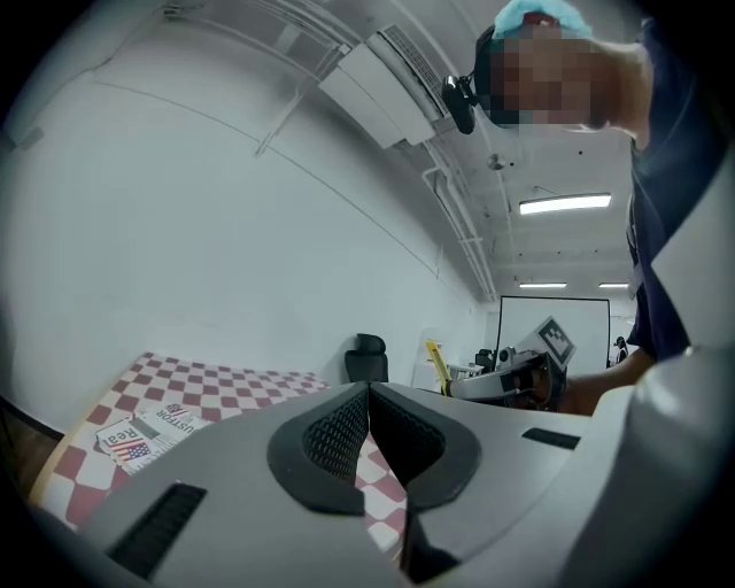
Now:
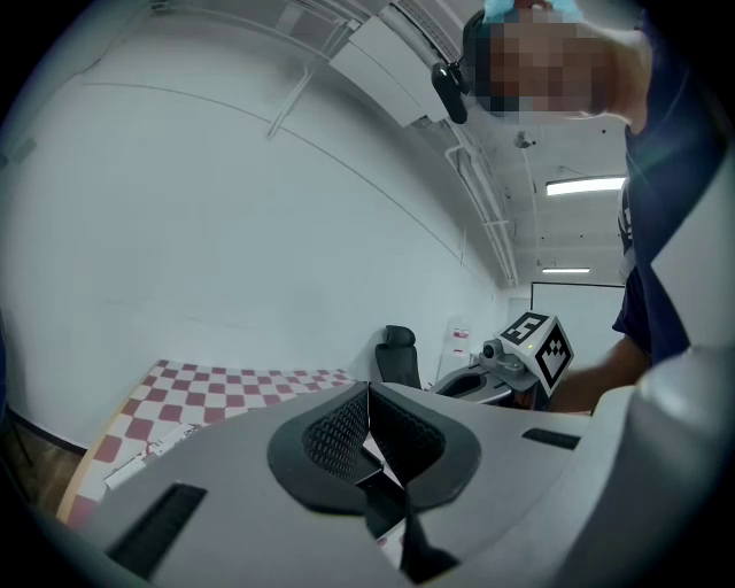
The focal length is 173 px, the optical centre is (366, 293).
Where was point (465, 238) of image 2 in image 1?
[442, 254]
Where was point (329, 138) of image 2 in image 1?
[312, 158]
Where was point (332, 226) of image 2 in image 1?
[309, 240]
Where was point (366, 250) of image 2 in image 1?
[341, 263]
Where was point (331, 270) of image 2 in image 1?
[306, 280]
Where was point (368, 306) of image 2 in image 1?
[340, 314]
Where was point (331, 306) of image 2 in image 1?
[304, 313]
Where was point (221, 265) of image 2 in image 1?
[206, 271]
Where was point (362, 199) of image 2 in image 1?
[339, 216]
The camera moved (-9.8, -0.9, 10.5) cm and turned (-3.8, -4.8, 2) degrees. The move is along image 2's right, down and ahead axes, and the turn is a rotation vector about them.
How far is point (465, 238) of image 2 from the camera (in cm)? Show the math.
Same point in image 1: (442, 254)
Lens distortion: too large to triangulate
Depth: about 242.0 cm
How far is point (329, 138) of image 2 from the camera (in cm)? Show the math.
Same point in image 1: (312, 158)
Lens distortion: too large to triangulate
Depth: about 97.2 cm
